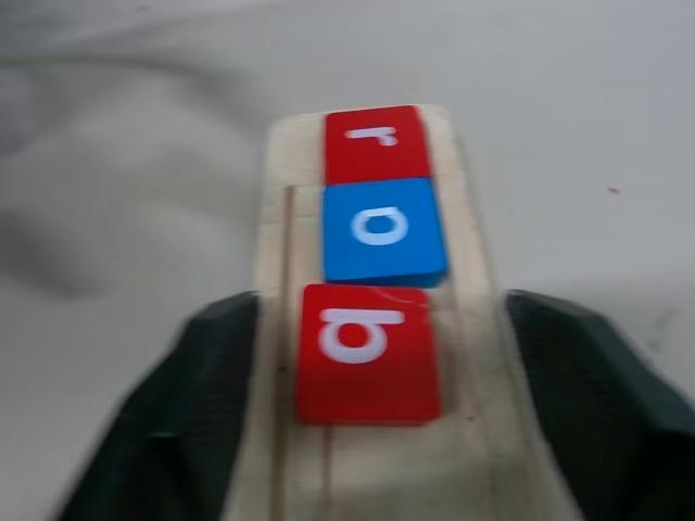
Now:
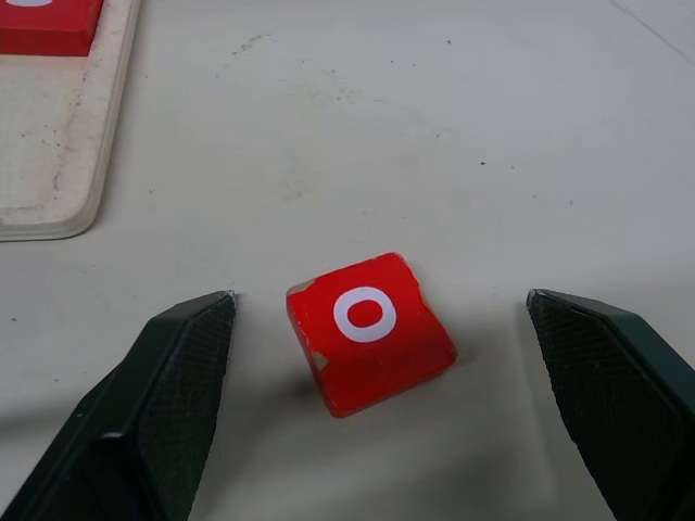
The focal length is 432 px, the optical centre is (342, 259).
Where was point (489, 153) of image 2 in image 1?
out of view
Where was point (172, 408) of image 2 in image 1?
on the gripper
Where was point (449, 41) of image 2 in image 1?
out of view
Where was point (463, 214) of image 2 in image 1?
out of view
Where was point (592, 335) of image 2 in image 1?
on the gripper
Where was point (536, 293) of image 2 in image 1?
on the gripper
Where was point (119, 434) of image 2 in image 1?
on the gripper
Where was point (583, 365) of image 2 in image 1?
on the gripper
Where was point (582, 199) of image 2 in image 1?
out of view
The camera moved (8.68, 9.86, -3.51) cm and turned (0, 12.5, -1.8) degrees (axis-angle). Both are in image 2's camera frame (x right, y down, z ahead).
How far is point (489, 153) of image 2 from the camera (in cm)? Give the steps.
Match in image 1: out of view, so can't triangulate
Depth by eye: about 13.4 cm
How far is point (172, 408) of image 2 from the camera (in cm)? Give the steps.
Match in image 1: it moves with the camera, so can't triangulate
Depth by eye: about 6.5 cm
